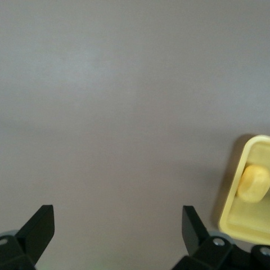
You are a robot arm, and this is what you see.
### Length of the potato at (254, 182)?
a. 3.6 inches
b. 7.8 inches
a. 3.6 inches

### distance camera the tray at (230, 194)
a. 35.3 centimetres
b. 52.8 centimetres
b. 52.8 centimetres

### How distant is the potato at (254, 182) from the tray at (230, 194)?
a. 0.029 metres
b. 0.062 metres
b. 0.062 metres

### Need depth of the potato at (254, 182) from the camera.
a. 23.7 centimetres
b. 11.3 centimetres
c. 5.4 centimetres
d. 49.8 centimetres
d. 49.8 centimetres

